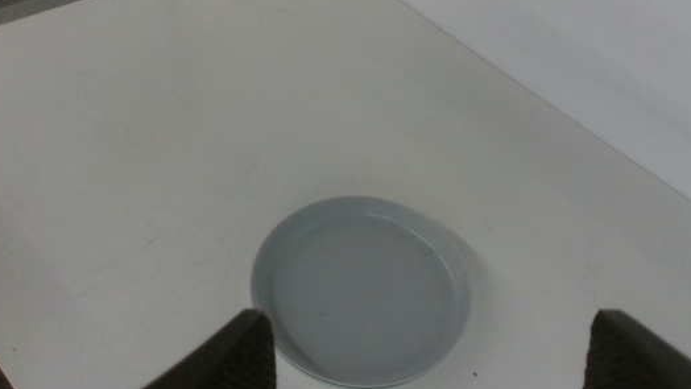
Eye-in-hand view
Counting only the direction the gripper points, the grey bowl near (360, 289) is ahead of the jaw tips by 36 centimetres.
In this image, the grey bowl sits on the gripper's left.
